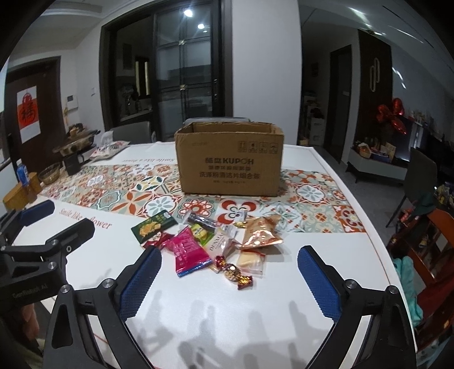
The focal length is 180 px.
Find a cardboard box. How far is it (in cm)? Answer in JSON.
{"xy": [221, 158], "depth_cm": 36.5}
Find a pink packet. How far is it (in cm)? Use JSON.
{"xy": [191, 258], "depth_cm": 24.8}
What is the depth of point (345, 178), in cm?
205.2
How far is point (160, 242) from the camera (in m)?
0.28
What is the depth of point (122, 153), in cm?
76.9
